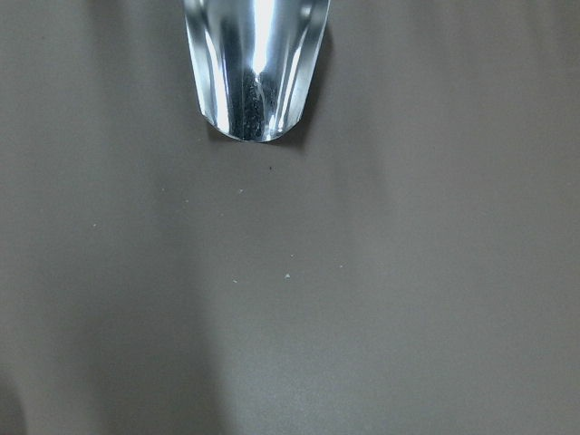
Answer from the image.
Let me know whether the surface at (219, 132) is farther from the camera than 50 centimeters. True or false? false
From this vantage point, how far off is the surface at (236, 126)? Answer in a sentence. The camera is separated from the surface at (236, 126) by 29.2 centimeters.
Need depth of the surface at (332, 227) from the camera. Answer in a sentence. In camera coordinates, the surface at (332, 227) has a depth of 30.8 centimeters.
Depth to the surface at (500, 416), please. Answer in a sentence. The distance between the camera and the surface at (500, 416) comes out to 31.3 centimeters.
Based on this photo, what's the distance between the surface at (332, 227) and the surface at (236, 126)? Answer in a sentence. The distance from the surface at (332, 227) to the surface at (236, 126) is 10.0 centimeters.
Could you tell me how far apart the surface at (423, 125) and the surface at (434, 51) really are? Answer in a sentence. The actual distance between the surface at (423, 125) and the surface at (434, 51) is close to 5.7 centimeters.
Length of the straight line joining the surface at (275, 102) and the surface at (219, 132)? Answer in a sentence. The surface at (275, 102) and the surface at (219, 132) are 4.8 centimeters apart.
